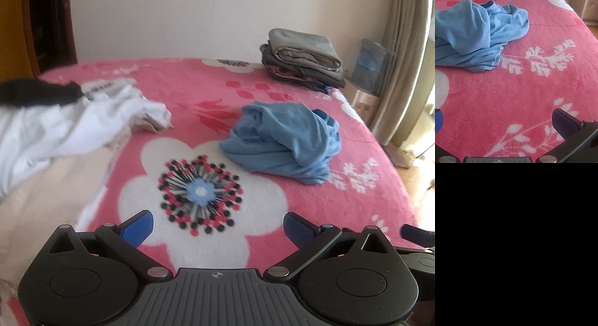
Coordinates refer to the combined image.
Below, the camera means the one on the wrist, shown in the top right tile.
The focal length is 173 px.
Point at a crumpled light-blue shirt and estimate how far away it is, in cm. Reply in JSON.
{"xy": [469, 36], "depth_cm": 27.4}
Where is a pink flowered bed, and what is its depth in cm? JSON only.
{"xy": [545, 86], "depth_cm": 27.8}
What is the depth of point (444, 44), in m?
0.30
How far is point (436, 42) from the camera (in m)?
0.30
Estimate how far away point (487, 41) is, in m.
0.29
